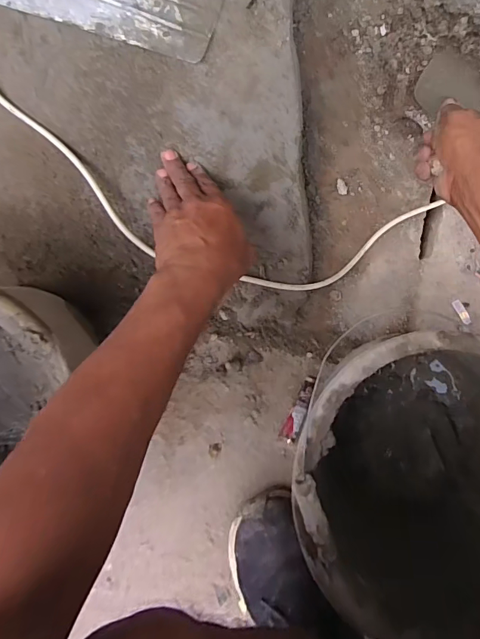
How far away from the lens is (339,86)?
21.37 inches

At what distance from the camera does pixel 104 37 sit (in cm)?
43.7

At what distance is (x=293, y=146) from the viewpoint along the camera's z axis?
1.572ft

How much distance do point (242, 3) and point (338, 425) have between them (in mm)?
530

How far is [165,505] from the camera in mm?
639

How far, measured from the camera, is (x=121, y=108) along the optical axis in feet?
1.554

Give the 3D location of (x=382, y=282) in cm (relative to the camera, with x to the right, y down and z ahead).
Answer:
(20.2, -5.5, 58.6)

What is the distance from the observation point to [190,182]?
465mm

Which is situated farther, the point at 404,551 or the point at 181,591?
the point at 181,591

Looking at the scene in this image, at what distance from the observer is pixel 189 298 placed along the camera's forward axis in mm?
374

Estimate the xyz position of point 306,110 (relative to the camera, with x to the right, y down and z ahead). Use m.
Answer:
(0.092, -0.291, 0.541)

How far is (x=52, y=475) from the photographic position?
0.977 ft

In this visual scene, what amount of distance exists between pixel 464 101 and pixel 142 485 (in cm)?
66.0

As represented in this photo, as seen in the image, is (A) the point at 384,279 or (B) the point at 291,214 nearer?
(B) the point at 291,214

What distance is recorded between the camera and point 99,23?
1.405 ft

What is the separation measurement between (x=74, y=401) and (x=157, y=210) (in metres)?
0.221

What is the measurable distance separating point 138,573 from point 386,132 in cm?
65.7

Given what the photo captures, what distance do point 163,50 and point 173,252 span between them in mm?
233

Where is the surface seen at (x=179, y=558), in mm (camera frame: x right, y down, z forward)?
(-64, 282, 654)

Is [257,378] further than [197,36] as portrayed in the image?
Yes

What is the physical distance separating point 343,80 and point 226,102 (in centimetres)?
20.6

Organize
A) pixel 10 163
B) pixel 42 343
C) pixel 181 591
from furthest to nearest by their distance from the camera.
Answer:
pixel 181 591 > pixel 10 163 > pixel 42 343

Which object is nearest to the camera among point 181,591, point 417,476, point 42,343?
point 42,343
